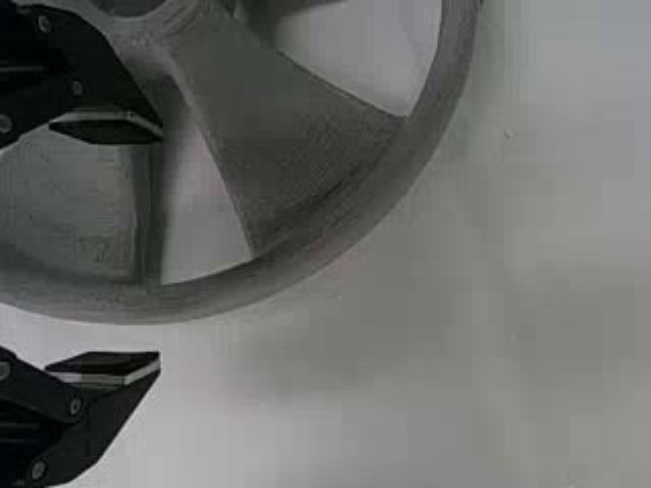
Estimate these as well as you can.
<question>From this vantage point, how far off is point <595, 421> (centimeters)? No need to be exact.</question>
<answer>20 centimeters</answer>
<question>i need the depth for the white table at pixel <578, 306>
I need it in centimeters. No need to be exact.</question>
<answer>20 centimeters</answer>
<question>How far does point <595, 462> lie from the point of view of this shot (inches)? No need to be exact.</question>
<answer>8 inches</answer>
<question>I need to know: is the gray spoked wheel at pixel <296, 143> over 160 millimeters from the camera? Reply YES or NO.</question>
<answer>YES</answer>
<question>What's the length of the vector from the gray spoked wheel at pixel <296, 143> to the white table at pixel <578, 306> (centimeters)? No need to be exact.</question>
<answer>16 centimeters</answer>
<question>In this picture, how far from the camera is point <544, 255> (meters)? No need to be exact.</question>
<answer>0.21 meters</answer>
